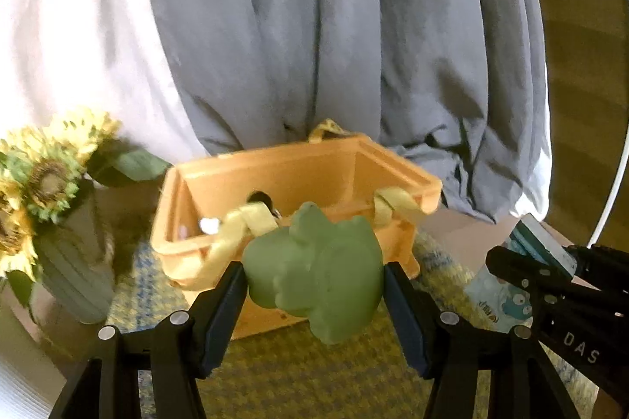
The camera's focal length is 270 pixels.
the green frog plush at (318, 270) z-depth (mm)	99
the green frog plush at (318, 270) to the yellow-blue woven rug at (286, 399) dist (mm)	189
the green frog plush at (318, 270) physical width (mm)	58
